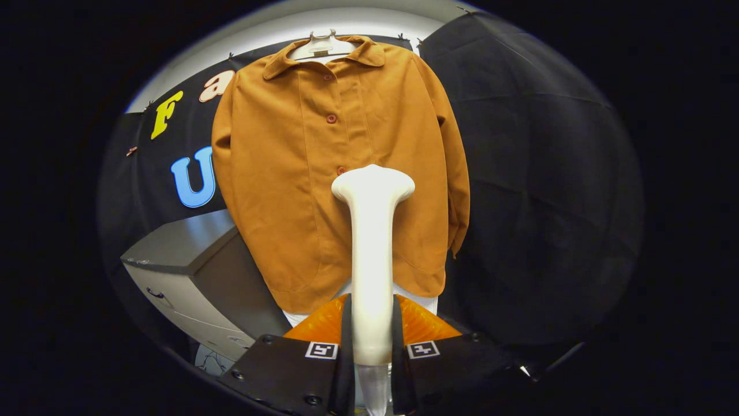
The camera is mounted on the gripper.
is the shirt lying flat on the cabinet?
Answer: No, it's hanging up on a hanger.
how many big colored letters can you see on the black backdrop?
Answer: There are three letters visible.
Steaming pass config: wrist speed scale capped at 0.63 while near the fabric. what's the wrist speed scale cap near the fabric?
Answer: The wrist speed scale is capped at 0.63.
How much distance separates the camera from the garment steamer located at (372, 254)? No need to be exact. Spell it out.
Answer: Thirteen centimetres.
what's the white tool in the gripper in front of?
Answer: It's in front of the hanging orange-brown shirt.
